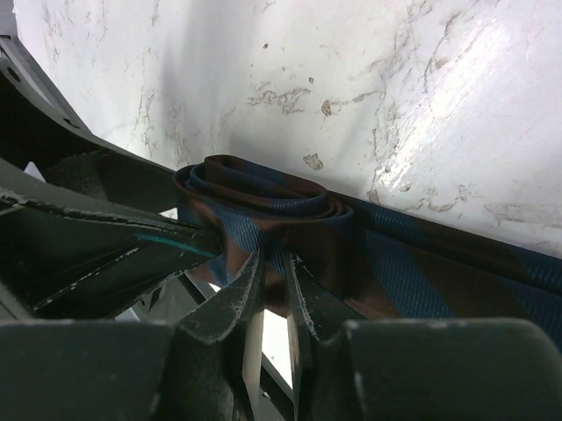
Question: the depth at point x=463, y=157 (cm)? Roughly is fine.
Answer: 12

Question: the depth at point x=393, y=365 (cm)? Roughly is fine.
Answer: 4

Question: the depth at point x=264, y=223 (cm)? Roughly is fine.
Answer: 14

